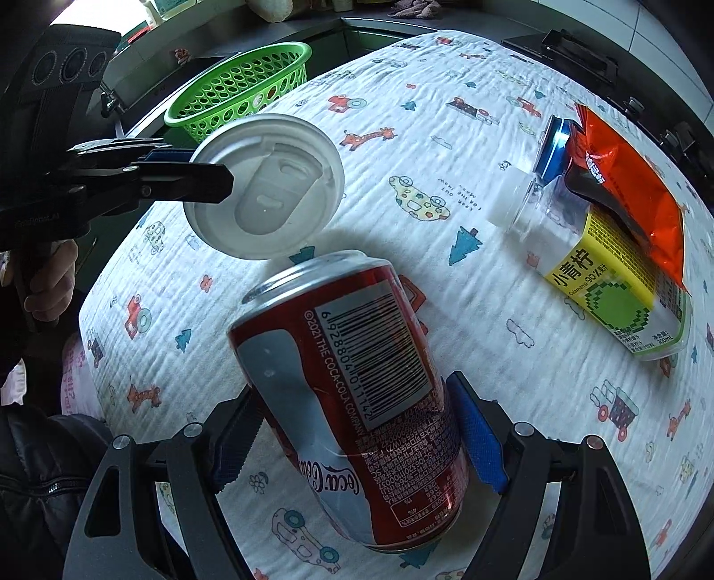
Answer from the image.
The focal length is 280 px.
between the red can seen at column 353, row 392 and the spot at pixel column 512, row 271 which is further from camera The spot at pixel column 512, row 271.
How far into the scene is the spot at pixel column 307, row 368, counting from the camera? I need it in cm. 7.3 centimeters.
how far between the spot at pixel column 525, row 306 and the red can seen at column 353, row 392
I need it in cm. 12.7 centimeters.
